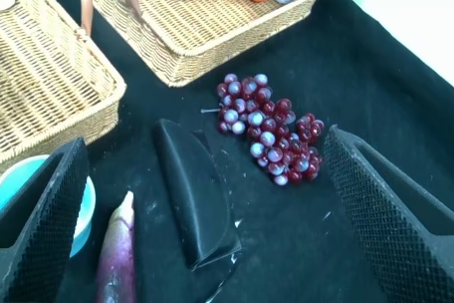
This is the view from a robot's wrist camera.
Input: What does the black case @ (196, 200) measure lengthwise?
Output: Tip to tip, the black case @ (196, 200) measures about 168 millimeters.
Input: Let's figure out how wide the black case @ (196, 200) is.
Output: The span of the black case @ (196, 200) from edge to edge is 64 millimeters.
Input: Please report the distance between the lens and the black case @ (196, 200).
Output: The depth at the black case @ (196, 200) is 354 millimeters.
